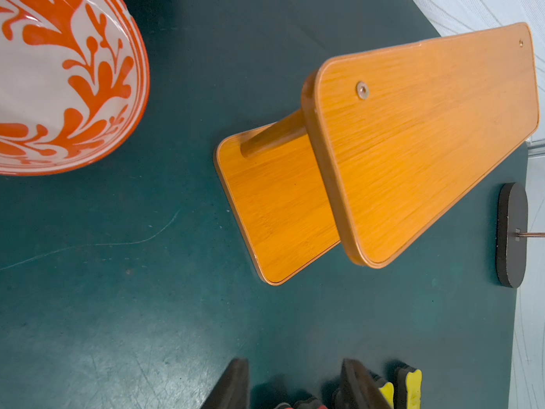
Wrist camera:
| the patterned bowl near column 38, row 69 target offset from the jaw tips | 15.2 cm to the left, 9.6 cm up, 11.5 cm forward |
